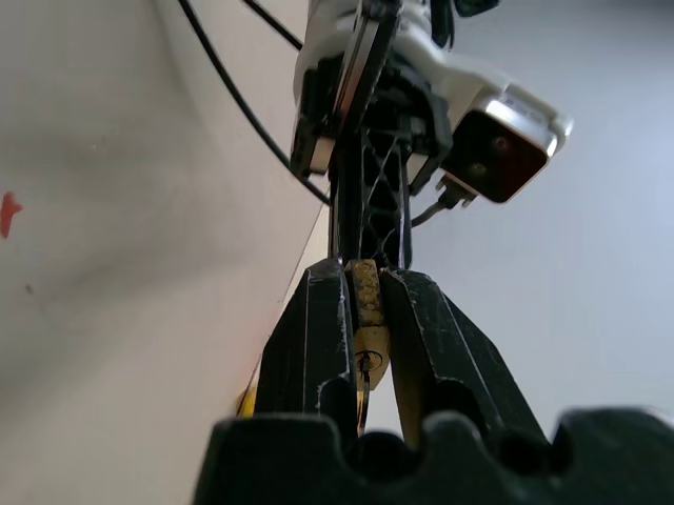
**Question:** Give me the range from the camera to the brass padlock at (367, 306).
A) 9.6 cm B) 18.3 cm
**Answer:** A)

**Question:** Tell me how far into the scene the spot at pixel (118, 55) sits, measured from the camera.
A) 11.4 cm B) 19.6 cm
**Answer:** B)

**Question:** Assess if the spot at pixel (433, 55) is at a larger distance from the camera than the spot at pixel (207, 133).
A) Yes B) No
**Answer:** B)

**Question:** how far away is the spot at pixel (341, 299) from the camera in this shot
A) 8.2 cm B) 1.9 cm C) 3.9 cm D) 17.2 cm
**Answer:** A)

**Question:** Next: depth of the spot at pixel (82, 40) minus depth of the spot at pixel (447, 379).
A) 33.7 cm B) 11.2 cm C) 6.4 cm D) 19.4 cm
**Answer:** B)

